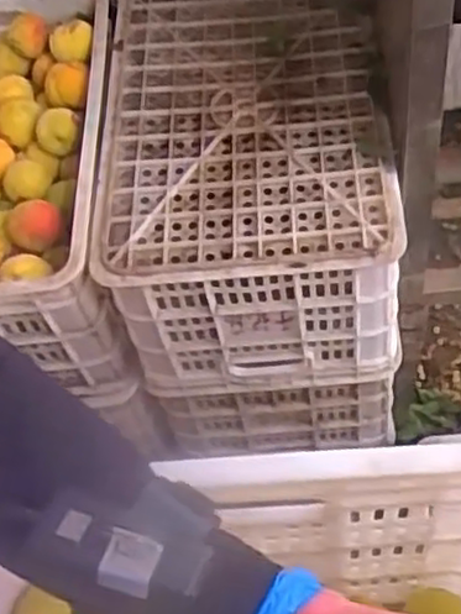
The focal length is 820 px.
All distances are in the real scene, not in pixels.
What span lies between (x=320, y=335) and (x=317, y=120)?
262 millimetres

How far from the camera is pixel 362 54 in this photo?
100.5cm

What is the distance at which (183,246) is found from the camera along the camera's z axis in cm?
90.9

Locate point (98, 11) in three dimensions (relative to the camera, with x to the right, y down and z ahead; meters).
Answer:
(-0.183, -0.413, 1.143)

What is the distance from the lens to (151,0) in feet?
3.720

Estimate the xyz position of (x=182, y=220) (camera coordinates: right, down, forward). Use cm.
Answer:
(-5.3, -9.9, 93.2)

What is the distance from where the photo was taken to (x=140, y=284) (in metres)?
0.901

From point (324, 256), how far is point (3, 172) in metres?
0.454

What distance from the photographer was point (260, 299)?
0.930 m

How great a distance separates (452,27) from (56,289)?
49.1 centimetres

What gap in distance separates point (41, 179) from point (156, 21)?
10.67 inches

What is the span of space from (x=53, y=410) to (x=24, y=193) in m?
0.700

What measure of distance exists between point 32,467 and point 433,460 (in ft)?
0.696

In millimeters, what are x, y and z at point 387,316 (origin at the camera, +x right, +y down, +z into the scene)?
(189, 11, 972)

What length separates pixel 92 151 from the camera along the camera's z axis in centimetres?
100.7

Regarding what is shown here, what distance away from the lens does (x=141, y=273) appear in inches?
35.10

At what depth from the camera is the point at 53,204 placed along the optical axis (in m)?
1.030

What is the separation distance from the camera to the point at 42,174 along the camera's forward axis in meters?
1.056
